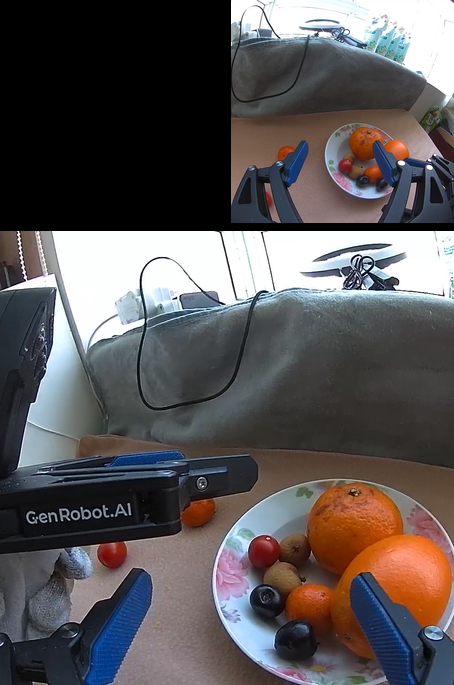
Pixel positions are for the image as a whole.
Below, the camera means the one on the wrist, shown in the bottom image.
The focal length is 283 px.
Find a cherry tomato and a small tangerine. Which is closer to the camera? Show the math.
Cherry tomato: pixel (264, 551), depth ≈ 20.1 cm
Small tangerine: pixel (309, 605), depth ≈ 15.6 cm
Compare the depths: 15.6 < 20.1
Closer to the camera: small tangerine
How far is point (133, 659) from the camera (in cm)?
17.8
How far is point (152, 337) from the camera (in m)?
0.295
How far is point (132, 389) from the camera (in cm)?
39.8
